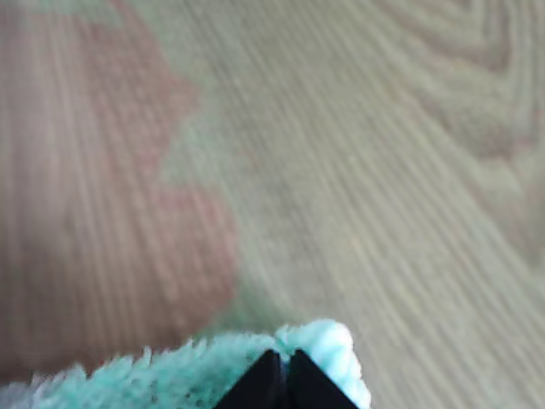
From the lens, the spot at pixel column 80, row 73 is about 18 cm away.
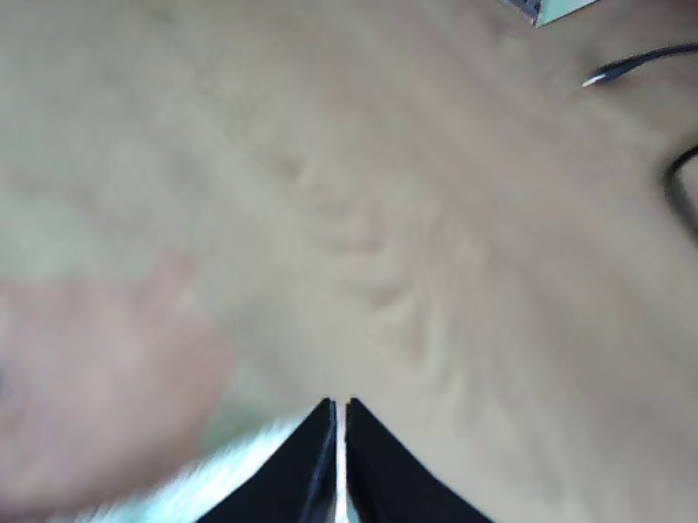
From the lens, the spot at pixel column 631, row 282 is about 28 cm away.
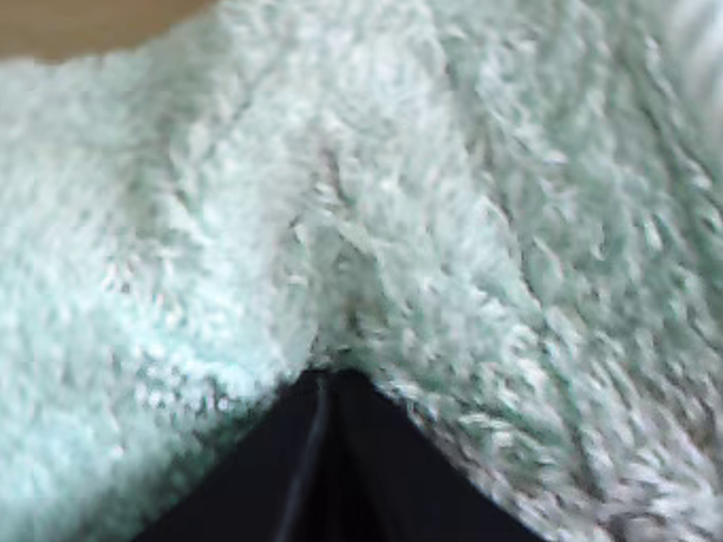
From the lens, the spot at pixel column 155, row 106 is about 14 cm away.
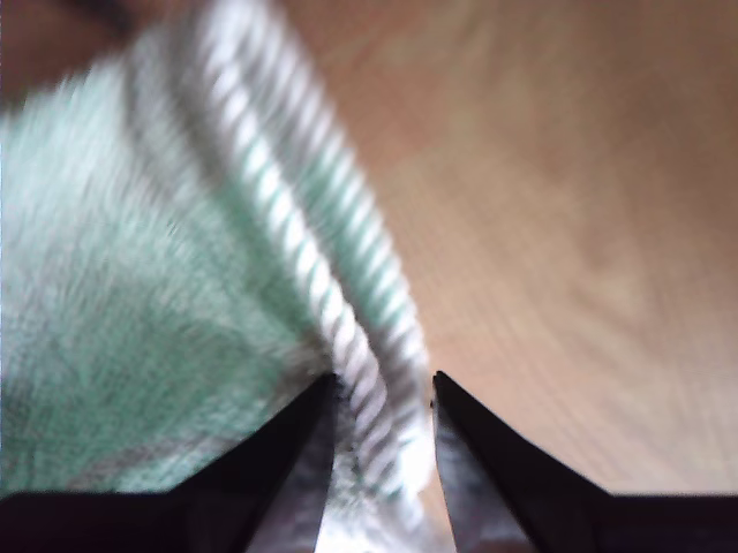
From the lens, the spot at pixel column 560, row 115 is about 18 cm away.
